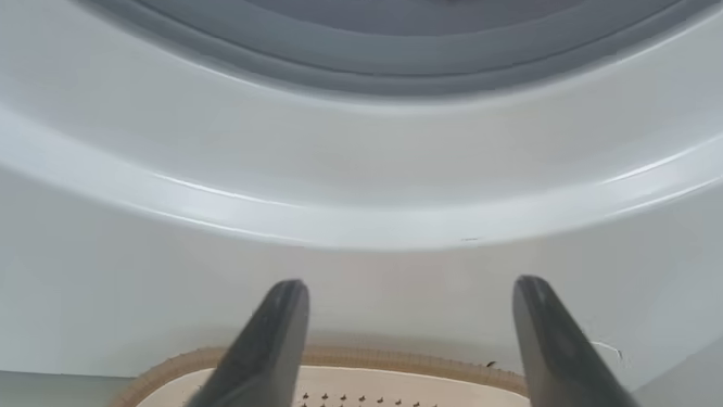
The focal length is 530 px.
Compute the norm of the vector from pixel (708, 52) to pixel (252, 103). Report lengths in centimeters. Approximately 18.3 centimeters
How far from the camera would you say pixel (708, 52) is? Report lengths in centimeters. Approximately 19.5 centimeters
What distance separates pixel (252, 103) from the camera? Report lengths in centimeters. Approximately 22.2 centimeters
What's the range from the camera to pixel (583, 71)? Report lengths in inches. Approximately 8.0 inches
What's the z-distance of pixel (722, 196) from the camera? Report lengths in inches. Approximately 9.2 inches
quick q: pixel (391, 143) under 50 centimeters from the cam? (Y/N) Y
